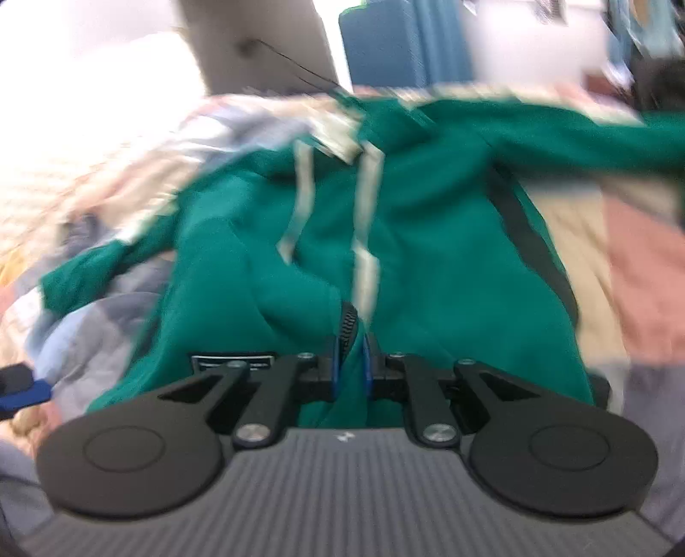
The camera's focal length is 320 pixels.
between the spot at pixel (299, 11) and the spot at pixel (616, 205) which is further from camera The spot at pixel (299, 11) sits farther back.
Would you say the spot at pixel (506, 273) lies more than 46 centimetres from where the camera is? No.
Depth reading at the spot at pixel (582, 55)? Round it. Estimated at 136 centimetres.
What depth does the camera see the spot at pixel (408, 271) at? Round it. I'd estimate 27 centimetres.
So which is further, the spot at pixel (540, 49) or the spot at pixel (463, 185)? The spot at pixel (540, 49) is farther.
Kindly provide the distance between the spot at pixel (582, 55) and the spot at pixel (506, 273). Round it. That's roughly 239 centimetres.
